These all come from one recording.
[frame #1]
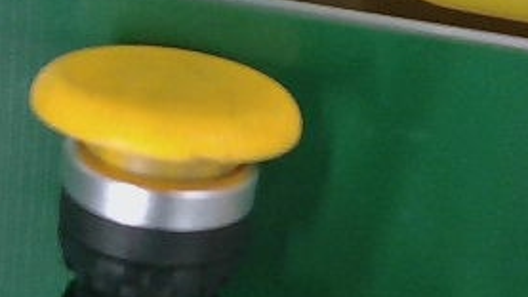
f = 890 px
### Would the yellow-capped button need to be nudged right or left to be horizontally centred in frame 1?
right

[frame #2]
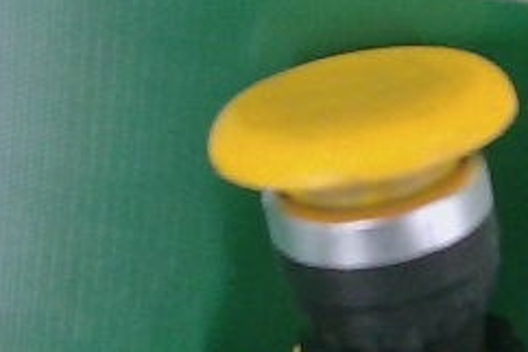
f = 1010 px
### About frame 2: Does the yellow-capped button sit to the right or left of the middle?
right

